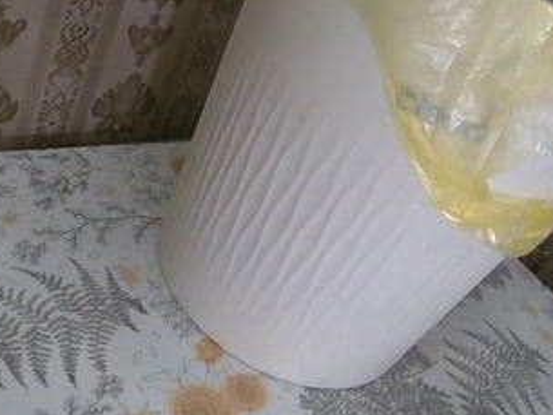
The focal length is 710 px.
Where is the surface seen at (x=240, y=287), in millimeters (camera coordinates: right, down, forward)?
(-25, 53, 465)

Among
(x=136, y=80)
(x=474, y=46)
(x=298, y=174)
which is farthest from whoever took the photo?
(x=136, y=80)

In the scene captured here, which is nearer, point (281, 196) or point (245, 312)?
point (281, 196)

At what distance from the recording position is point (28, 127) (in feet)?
1.905

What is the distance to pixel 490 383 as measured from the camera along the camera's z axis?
0.606 metres

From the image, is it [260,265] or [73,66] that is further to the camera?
[73,66]

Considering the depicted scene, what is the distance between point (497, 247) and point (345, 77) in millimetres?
132

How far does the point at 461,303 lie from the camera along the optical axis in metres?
0.682

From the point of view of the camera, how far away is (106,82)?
0.605m

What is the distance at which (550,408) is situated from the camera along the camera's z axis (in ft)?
2.026

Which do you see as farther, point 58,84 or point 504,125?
point 58,84

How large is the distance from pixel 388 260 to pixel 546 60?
14.4 centimetres

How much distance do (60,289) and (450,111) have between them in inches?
11.01

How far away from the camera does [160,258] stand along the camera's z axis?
532 millimetres

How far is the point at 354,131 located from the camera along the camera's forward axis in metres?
0.378

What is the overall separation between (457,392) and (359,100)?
31.0cm

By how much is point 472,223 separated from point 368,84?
9.9 cm

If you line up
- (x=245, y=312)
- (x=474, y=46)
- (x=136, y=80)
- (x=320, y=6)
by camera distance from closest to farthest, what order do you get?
(x=474, y=46) → (x=320, y=6) → (x=245, y=312) → (x=136, y=80)

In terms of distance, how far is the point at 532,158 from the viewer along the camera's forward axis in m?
0.364

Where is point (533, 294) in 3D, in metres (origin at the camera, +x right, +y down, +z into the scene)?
(0.267, 0.091, 0.760)

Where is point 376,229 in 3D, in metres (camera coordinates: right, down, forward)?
(0.056, 0.013, 0.407)

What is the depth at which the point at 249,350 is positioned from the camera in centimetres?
48.7

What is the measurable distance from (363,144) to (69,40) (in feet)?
0.944
